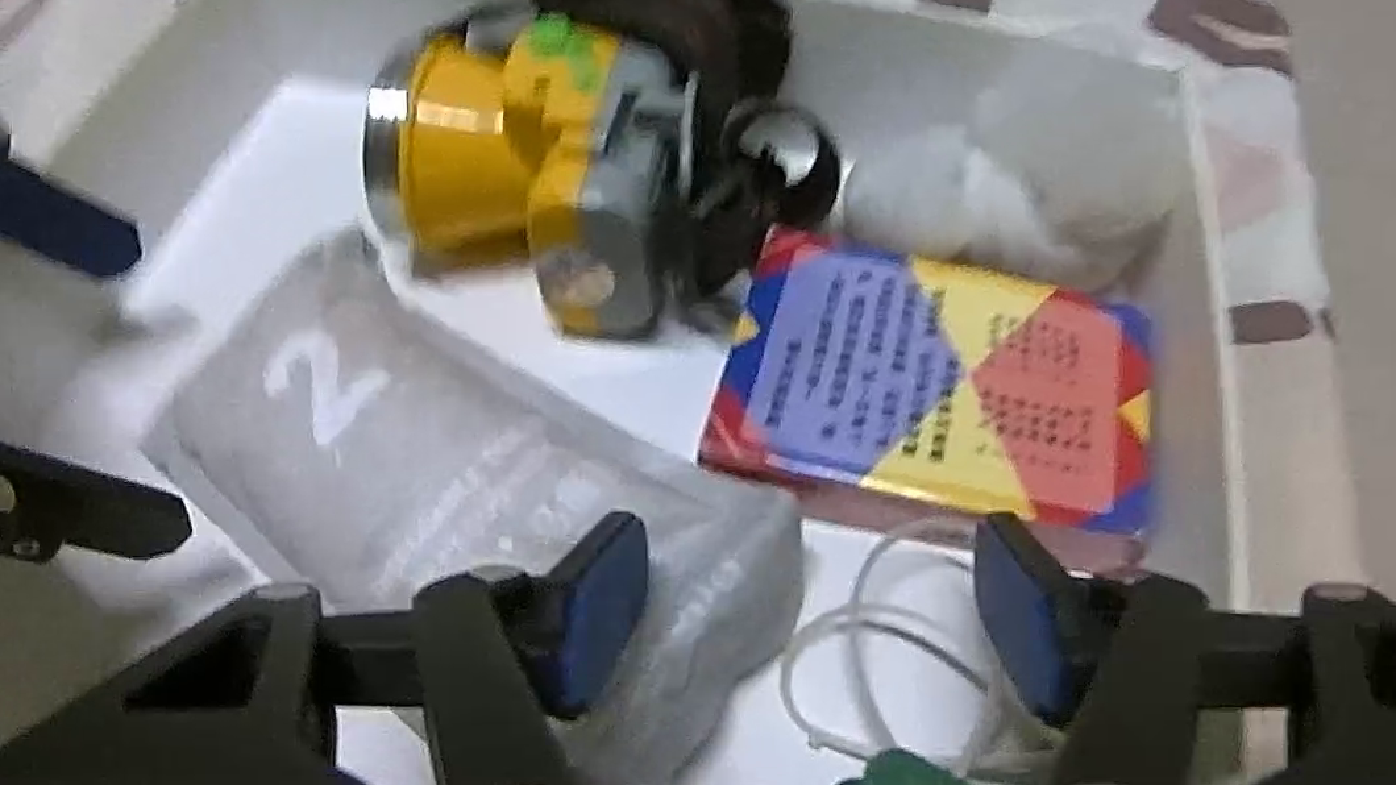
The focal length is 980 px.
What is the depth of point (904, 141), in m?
0.222
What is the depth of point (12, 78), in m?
0.269
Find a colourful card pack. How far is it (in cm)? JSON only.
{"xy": [889, 377], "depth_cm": 19.6}
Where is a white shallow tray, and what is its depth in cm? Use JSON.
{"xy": [231, 133], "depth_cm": 25.5}
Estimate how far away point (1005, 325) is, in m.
0.206
